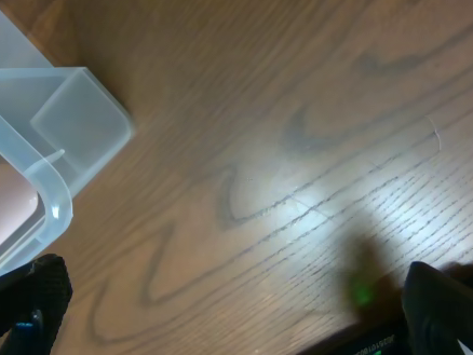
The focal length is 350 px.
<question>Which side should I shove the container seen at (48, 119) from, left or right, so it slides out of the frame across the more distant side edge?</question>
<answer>left</answer>
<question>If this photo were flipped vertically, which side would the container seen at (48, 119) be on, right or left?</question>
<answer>left</answer>
